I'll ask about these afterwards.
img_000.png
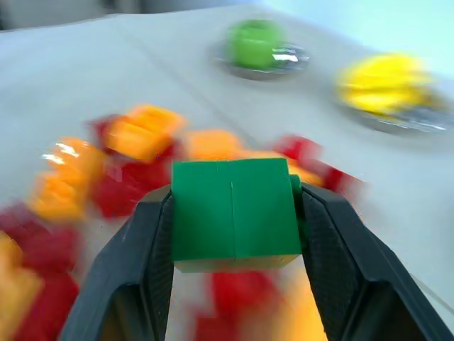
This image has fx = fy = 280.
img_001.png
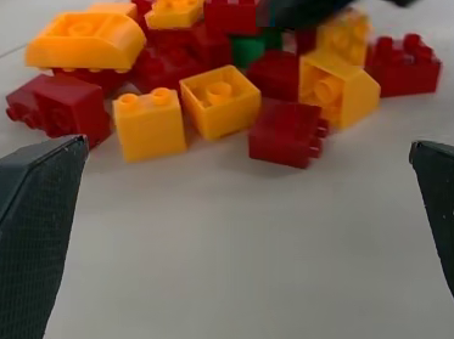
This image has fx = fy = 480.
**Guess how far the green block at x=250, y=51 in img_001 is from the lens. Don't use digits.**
Twenty-seven centimetres

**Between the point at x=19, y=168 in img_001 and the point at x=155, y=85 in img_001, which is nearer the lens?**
The point at x=19, y=168 in img_001

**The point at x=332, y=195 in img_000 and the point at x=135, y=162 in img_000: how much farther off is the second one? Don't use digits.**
Fifteen centimetres

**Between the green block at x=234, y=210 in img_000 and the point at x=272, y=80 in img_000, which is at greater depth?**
The point at x=272, y=80 in img_000

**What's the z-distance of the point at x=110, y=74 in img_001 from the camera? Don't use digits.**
Twenty-seven centimetres

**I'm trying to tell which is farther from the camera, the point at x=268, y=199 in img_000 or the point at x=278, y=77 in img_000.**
The point at x=278, y=77 in img_000

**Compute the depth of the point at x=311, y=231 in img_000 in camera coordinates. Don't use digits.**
Eight centimetres

